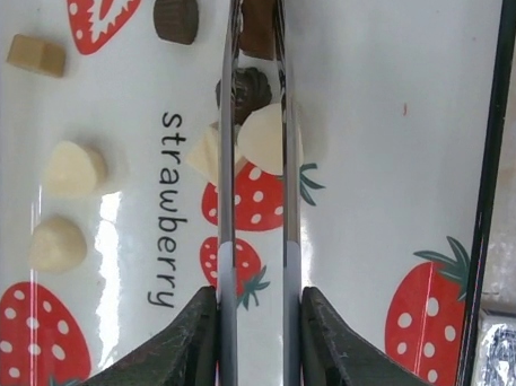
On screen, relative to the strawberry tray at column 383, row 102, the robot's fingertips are lower.
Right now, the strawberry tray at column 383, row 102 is 13.4 centimetres from the gripper tips.
